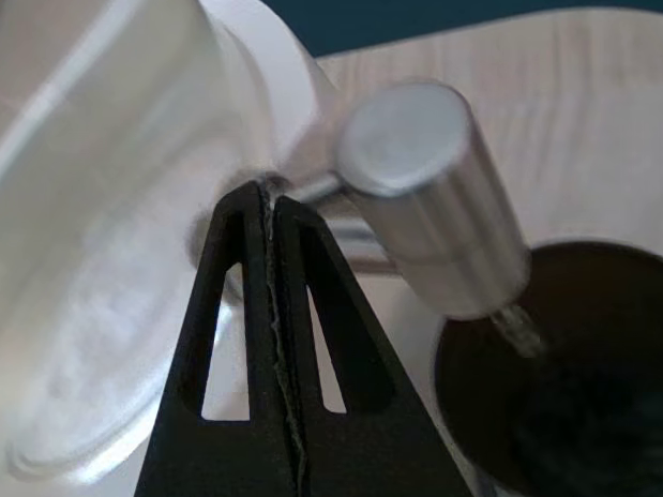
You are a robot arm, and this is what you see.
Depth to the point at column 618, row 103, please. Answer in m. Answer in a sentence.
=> Seen from the camera, the point at column 618, row 103 lies at a depth of 0.411 m.
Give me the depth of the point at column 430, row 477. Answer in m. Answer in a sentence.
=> Looking through the camera, the point at column 430, row 477 is about 0.080 m away.
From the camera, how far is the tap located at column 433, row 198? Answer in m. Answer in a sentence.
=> The tap located at column 433, row 198 sits 0.121 m from the camera.
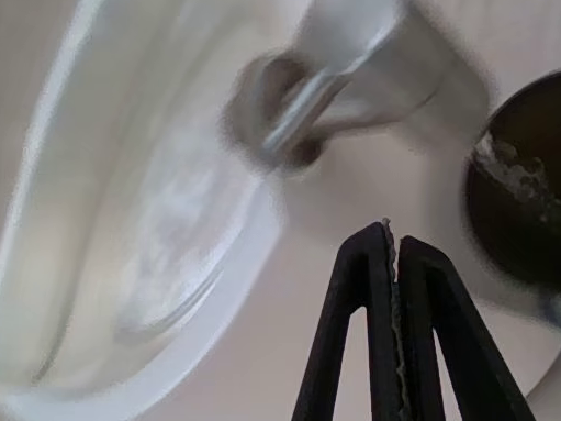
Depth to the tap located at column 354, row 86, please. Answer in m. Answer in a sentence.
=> Seen from the camera, the tap located at column 354, row 86 lies at a depth of 0.163 m.
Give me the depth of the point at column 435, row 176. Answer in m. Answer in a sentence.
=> Looking through the camera, the point at column 435, row 176 is about 0.257 m away.
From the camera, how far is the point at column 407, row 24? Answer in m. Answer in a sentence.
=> The point at column 407, row 24 sits 0.152 m from the camera.
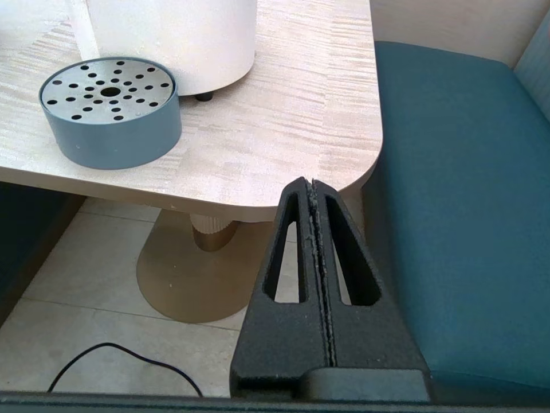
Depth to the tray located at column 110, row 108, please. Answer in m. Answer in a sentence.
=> Seen from the camera, the tray located at column 110, row 108 lies at a depth of 0.307 m.
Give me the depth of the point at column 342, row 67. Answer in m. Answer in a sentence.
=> Looking through the camera, the point at column 342, row 67 is about 0.478 m away.
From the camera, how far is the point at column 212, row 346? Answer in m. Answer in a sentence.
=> The point at column 212, row 346 sits 0.890 m from the camera.
